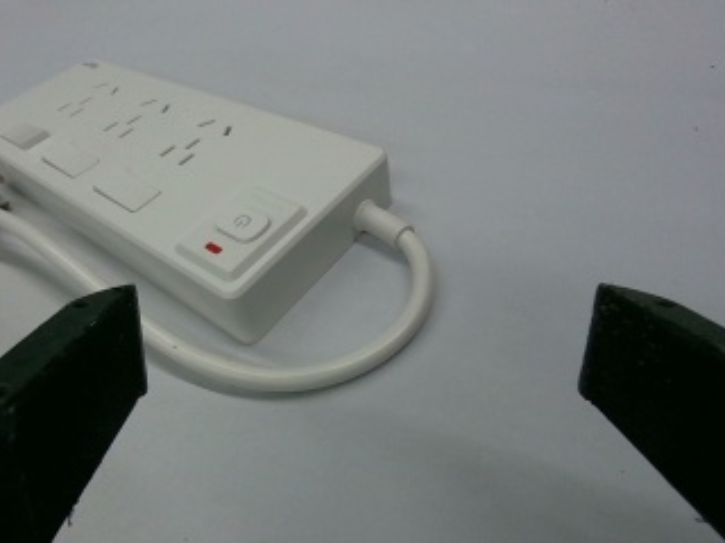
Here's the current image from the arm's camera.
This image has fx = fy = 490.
In the comparison between the spot at pixel (393, 35) and the spot at pixel (540, 494), the closer to the camera is the spot at pixel (540, 494).
Depth-wise, the spot at pixel (427, 331) exceeds the spot at pixel (619, 519) by 3.9 cm.
For the spot at pixel (141, 521) versus the spot at pixel (318, 200), closer to the camera is the spot at pixel (141, 521).
The spot at pixel (288, 410) lies at roughly 14.7 cm from the camera.
The actual distance between the spot at pixel (141, 521) and the spot at pixel (318, 200) is close to 11.2 cm.
The actual distance between the spot at pixel (393, 35) and the spot at pixel (288, 410) is close to 25.6 cm.
